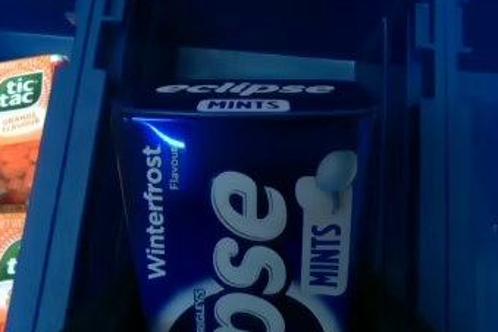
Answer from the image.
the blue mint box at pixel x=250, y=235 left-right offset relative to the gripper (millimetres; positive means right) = -1
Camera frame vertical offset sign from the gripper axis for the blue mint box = up
